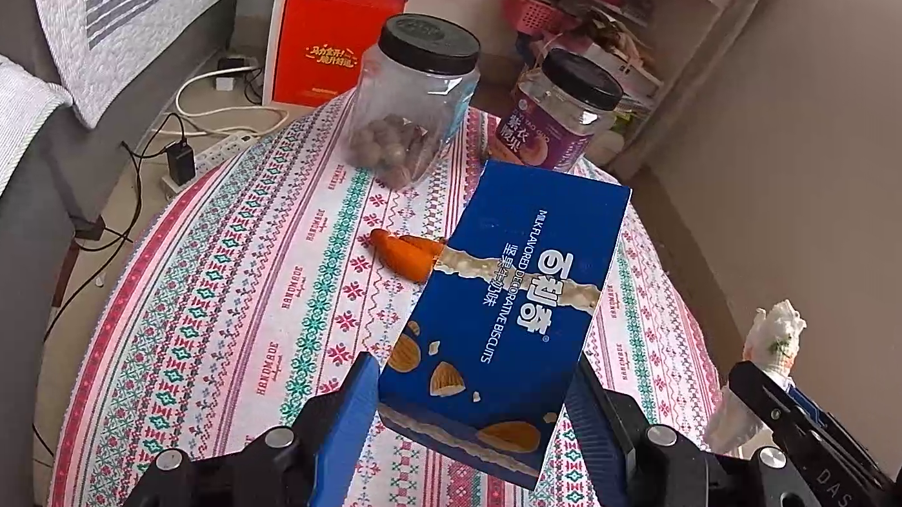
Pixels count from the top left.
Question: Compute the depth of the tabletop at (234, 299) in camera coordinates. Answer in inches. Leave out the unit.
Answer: 10.5

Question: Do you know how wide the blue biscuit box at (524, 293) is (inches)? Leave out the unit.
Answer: 2.1

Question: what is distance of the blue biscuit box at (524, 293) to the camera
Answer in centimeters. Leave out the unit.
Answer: 11.6

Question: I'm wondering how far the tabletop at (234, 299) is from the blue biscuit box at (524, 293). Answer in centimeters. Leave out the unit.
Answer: 24.9

